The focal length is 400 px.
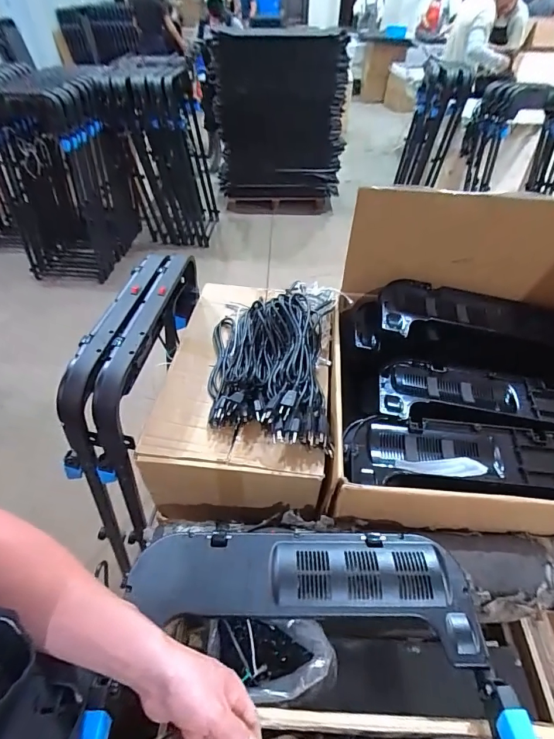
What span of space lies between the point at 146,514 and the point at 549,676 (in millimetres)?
801

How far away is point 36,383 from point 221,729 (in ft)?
7.21

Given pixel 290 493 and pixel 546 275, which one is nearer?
pixel 290 493

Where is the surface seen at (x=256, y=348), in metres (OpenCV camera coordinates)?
(-0.043, -0.044, 0.843)

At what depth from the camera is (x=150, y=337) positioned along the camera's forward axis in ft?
2.38

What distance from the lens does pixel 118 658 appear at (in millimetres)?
404

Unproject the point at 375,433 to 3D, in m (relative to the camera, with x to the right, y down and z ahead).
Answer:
(0.186, 0.122, 0.749)

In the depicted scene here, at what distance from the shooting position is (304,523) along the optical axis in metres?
0.67

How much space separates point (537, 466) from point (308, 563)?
0.47 metres

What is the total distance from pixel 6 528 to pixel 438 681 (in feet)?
2.86

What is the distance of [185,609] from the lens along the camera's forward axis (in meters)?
0.53

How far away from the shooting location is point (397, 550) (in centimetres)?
58.9

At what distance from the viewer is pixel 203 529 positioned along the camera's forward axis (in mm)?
620

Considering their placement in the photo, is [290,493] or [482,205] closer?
[290,493]

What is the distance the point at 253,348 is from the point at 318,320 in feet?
0.54

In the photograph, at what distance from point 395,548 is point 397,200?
659 millimetres

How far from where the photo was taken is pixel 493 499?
2.065ft

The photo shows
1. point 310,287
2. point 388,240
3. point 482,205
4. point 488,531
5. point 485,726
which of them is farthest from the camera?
point 310,287

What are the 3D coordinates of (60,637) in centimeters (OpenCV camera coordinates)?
(-21.9, 27.1, 39.9)

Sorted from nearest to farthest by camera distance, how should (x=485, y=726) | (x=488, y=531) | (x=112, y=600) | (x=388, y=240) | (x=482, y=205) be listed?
(x=112, y=600)
(x=485, y=726)
(x=488, y=531)
(x=482, y=205)
(x=388, y=240)

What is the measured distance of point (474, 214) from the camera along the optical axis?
818 millimetres

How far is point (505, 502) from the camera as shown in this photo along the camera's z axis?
62.8 cm

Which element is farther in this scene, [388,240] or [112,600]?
[388,240]
